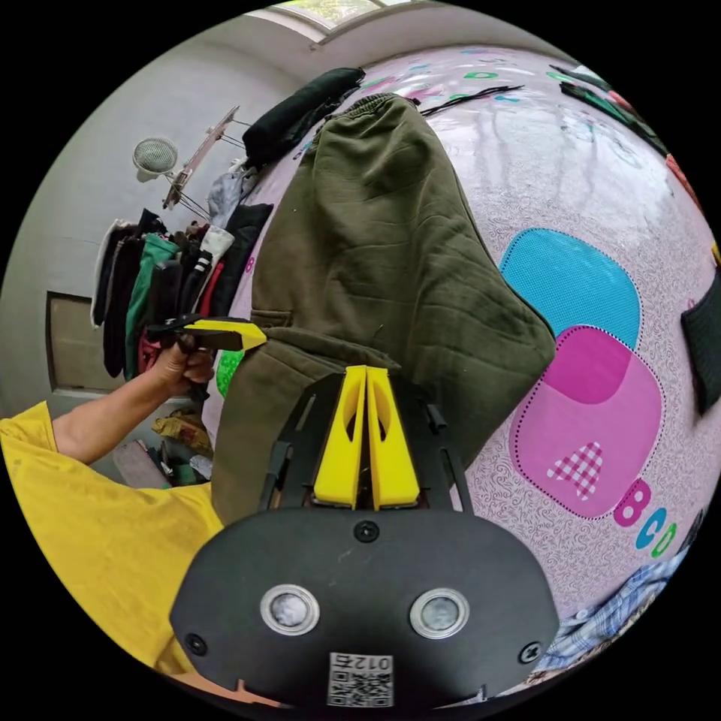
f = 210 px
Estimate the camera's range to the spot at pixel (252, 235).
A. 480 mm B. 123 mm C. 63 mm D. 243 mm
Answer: A. 480 mm
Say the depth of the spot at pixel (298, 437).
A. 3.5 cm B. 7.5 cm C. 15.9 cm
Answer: B. 7.5 cm
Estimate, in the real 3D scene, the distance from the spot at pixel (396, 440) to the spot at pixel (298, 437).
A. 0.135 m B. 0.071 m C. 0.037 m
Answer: C. 0.037 m
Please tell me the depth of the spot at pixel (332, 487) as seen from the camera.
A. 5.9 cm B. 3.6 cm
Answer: A. 5.9 cm
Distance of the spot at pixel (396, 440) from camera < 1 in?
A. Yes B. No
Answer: B. No
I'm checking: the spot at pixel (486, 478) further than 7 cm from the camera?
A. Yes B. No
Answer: A. Yes
